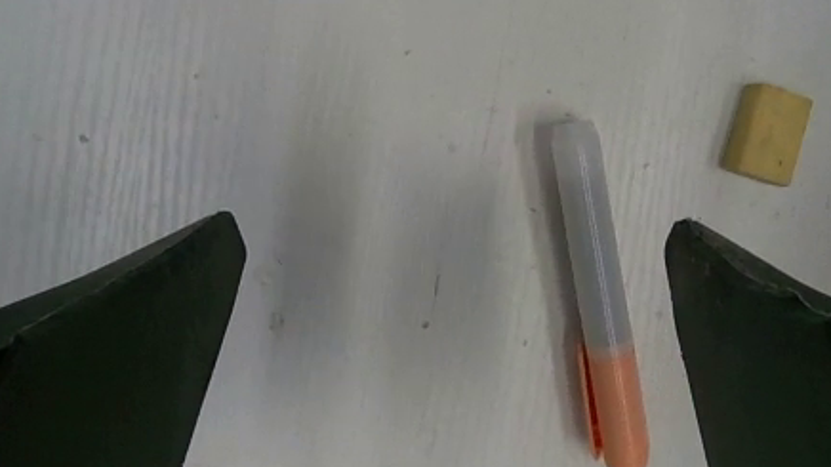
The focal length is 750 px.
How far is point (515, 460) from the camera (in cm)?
25.5
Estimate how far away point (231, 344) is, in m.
0.235
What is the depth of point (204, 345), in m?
0.134
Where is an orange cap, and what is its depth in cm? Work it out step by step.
Location: (622, 410)
Edge pixels: (586, 412), (643, 404)
Span in the image = sqrt((643 - 586)^2 + (412 - 404)^2) = 58 px
Actual span ≈ 1.9 cm
Depth = focal length * actual span / span in the image = 750 * 1.9 / 58 = 24.6 cm
